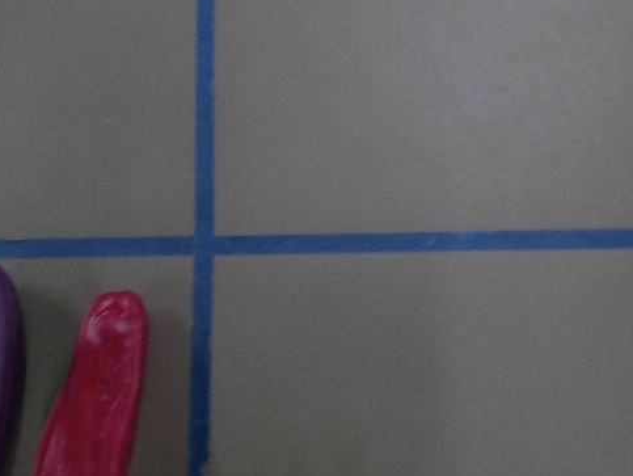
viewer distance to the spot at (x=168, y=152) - 12.1in
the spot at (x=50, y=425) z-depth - 9.8in
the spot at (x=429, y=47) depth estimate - 12.4in
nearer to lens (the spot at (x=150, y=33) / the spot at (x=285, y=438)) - the spot at (x=285, y=438)
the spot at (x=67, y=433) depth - 9.6in
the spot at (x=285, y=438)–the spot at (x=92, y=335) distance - 3.8in
